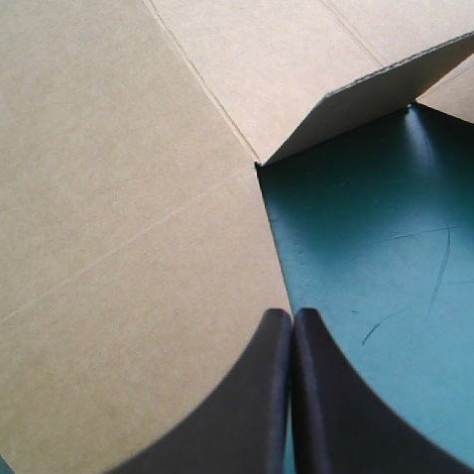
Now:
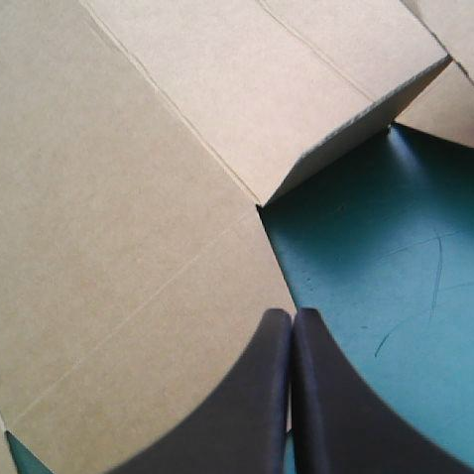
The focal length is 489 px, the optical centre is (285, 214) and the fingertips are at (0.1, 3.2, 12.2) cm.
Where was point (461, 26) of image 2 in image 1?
out of view
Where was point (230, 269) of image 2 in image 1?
[216, 227]
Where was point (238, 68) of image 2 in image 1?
[255, 22]
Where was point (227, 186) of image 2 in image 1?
[226, 139]
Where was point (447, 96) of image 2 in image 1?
out of view
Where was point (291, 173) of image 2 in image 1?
[298, 129]
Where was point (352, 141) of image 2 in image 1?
[370, 110]
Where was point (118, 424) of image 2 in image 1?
[60, 379]
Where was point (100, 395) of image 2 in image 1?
[46, 343]
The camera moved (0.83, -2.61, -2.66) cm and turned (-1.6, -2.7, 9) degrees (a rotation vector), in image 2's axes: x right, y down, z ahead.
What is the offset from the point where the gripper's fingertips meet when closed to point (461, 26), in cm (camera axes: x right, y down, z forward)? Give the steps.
Match in image 1: out of view, so can't triangulate
Estimated depth ≈ 21.1 cm
Right of the camera = (x - centre x) × depth / focal length = (461 - 285) × 21.1 / 489 = 7.6 cm
Down from the camera = (y - centre y) × depth / focal length = (26 - 214) × 21.1 / 489 = -8.1 cm
Offset = (right, down, depth) - fingertips = (7.6, -8.1, 21.1) - (0.1, 3.2, 12.2) = (7.5, -11.3, 8.9) cm
Would the fingertips close on that exact spot? no
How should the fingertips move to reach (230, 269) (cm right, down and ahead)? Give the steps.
Match in image 1: (216, 227)
Lens distortion: small
Corrected for the turn = (216, 227) rotated by (1.6, 2.7, -9) degrees = (241, 222)
Shift in y = 222 - 269 = -47 px
Pixels from centre = 222 - 214 = 8 px
Depth = (focal length × move down - pixels from centre × move ahead) / shift = (489 × (-2.61) - 8 × (-2.66)) / (-47) = (-1276.29 - (-21.28)) / (-47) = -1255.01 / (-47) = 26.7 cm
Right of the camera = (x - centre x) × depth / focal length = (230 - 285) × 26.7 / 489 = -3.0 cm
Down from the camera = (y - centre y) × depth / focal length = (269 - 214) × 26.7 / 489 = 3.0 cm
Offset = (right, down, depth) - fingertips = (-3.0, 3.0, 26.7) - (0.1, 3.2, 12.2) = (-3.1, -0.2, 14.5) cm
Would the fingertips close on that exact spot? no
